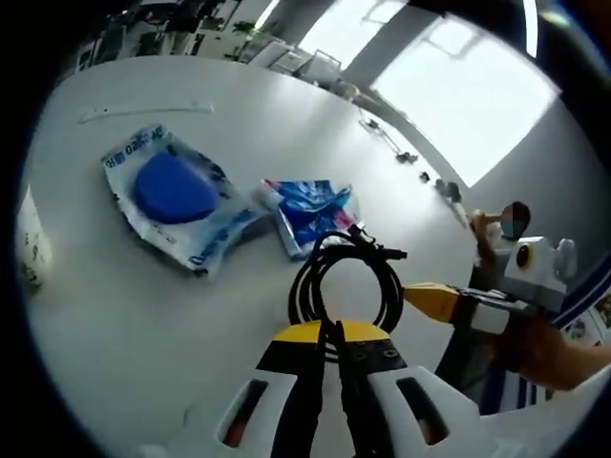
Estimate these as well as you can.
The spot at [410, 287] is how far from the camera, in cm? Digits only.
15.7
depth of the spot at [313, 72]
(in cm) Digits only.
154.0
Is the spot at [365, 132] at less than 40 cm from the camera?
no
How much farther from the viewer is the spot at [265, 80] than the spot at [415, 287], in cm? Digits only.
39.3
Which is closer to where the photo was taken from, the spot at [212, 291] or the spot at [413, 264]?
spot at [212, 291]
